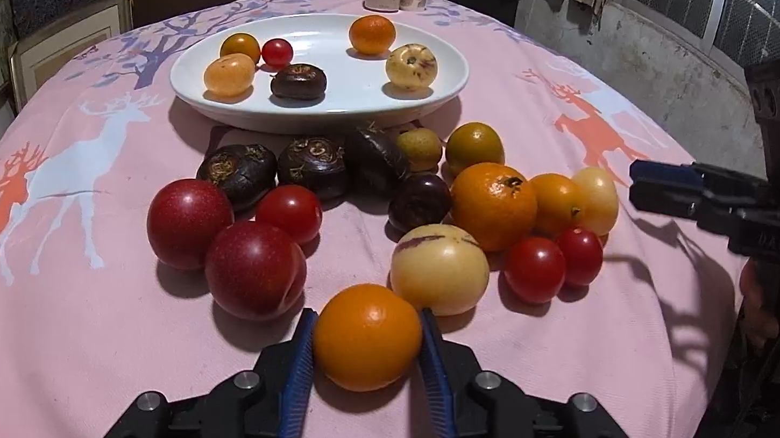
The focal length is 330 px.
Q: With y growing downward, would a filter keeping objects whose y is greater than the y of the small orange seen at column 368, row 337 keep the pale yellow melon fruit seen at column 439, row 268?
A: no
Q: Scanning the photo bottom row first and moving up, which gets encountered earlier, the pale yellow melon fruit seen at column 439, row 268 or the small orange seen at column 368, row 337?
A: the small orange
